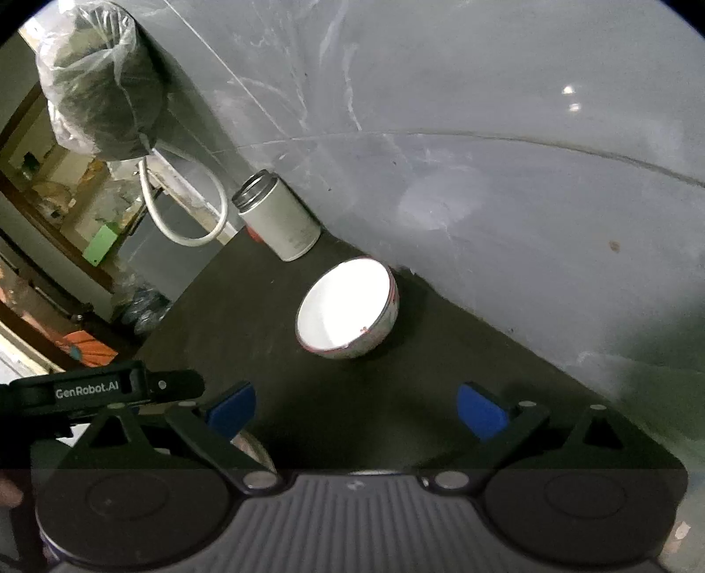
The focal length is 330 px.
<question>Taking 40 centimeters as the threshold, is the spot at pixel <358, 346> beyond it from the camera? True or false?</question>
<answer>False.</answer>
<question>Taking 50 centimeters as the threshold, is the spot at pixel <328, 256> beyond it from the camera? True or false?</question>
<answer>False.</answer>
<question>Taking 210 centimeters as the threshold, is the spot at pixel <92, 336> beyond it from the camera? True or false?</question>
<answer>False.</answer>
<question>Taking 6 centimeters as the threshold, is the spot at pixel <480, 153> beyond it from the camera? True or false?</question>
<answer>True.</answer>
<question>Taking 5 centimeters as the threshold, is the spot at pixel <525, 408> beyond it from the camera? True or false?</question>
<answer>True.</answer>
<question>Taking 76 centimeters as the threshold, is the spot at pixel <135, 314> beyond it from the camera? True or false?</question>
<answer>True.</answer>
